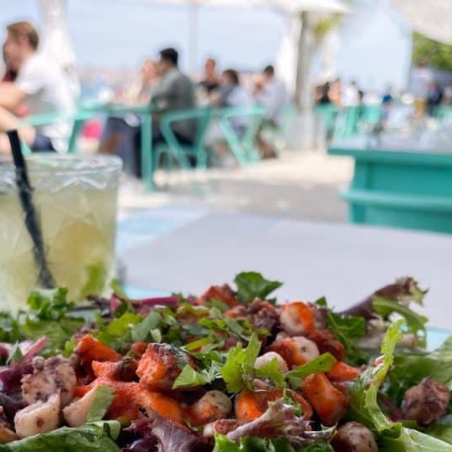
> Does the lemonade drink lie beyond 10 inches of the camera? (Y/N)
Y
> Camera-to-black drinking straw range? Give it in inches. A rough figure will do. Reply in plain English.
The z-distance from the camera to the black drinking straw is 27 inches.
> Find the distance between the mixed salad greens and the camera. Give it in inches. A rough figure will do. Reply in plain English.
The mixed salad greens are at a depth of 18 inches.
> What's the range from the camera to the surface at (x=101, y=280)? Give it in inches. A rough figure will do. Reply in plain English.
The distance from the camera to the surface at (x=101, y=280) is 28 inches.
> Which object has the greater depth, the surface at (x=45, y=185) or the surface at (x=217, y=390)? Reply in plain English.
Of the surface at (x=45, y=185) and the surface at (x=217, y=390), the one with the larger depth is the surface at (x=45, y=185).
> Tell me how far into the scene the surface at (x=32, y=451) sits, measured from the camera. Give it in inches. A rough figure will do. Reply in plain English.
The z-distance from the camera to the surface at (x=32, y=451) is 18 inches.
